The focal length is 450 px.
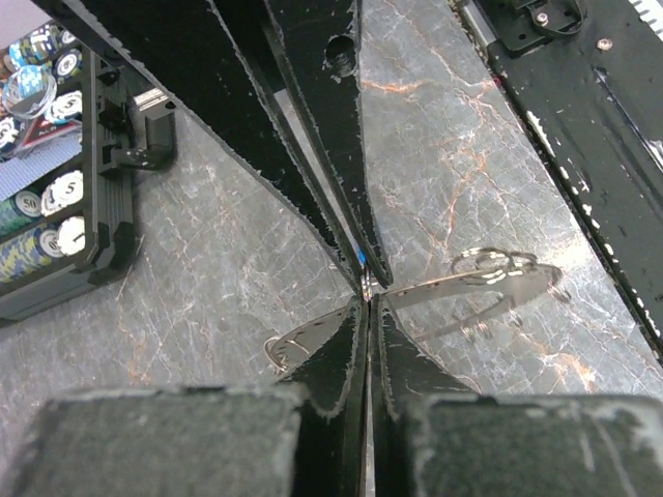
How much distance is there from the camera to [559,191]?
33.1 cm

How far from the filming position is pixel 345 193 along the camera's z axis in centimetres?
12.5

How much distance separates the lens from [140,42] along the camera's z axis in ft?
0.28

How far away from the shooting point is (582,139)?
32.5cm

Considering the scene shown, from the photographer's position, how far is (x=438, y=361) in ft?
1.06

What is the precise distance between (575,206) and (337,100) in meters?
0.28

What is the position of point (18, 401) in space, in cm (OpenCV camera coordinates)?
(-31.1, 15.3, 47.7)

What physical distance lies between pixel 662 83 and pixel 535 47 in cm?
10.2

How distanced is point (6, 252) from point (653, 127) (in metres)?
0.55

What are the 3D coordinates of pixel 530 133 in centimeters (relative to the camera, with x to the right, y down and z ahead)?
(16.3, -9.4, 35.1)

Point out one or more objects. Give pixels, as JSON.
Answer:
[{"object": "keyring", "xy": [449, 291]}]

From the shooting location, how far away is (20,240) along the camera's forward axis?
432mm

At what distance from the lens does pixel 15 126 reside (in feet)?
1.65

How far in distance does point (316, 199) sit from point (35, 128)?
488mm

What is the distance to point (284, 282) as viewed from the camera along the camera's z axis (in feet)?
1.29

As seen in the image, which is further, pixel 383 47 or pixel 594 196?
pixel 383 47

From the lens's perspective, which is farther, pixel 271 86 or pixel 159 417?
pixel 271 86

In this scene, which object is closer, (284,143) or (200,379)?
(284,143)
